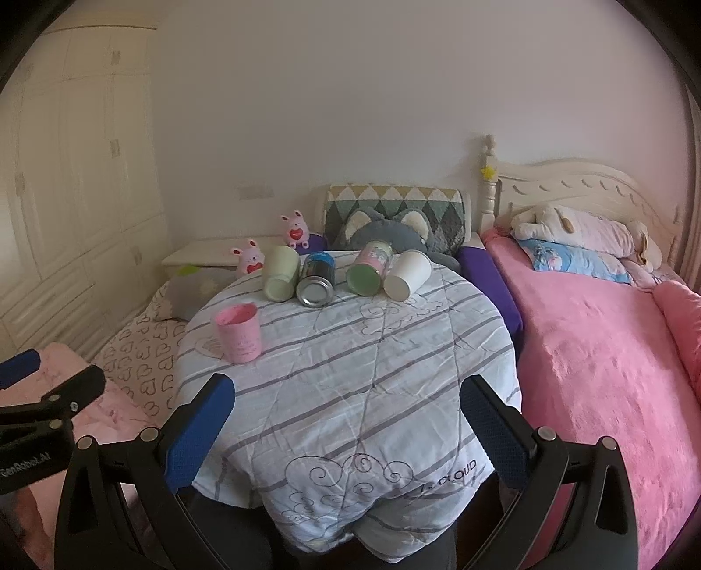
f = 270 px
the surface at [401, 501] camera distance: 0.248m.
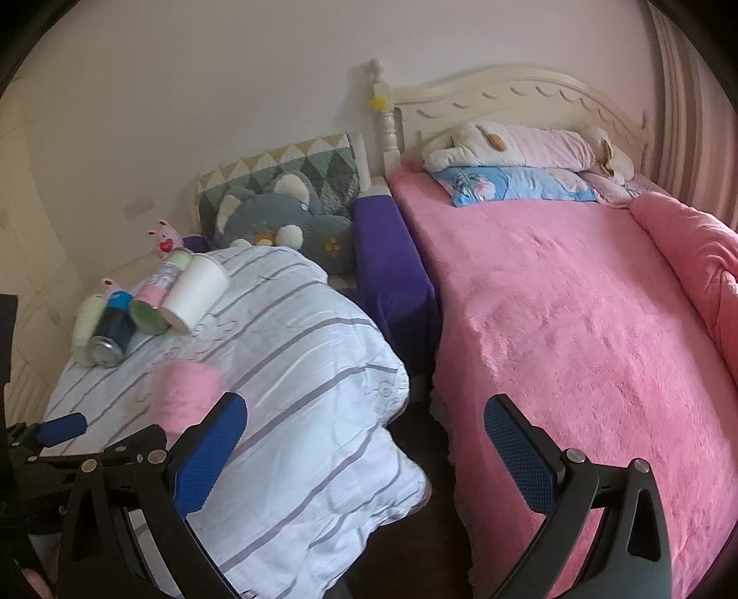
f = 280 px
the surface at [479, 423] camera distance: 0.392m.
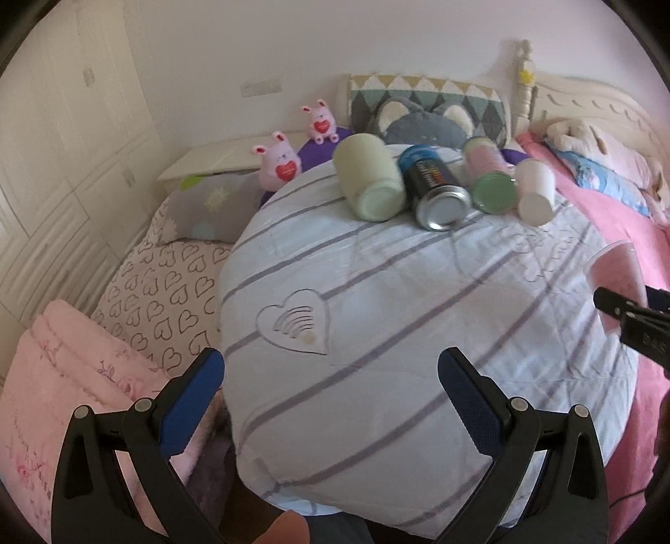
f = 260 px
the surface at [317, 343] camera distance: 0.202m.
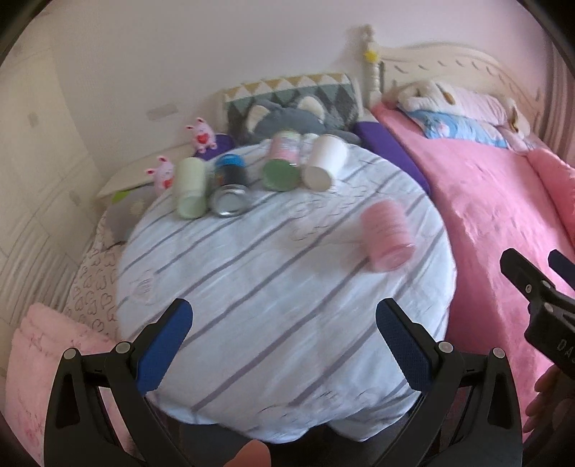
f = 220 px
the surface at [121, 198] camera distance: 1.073m.
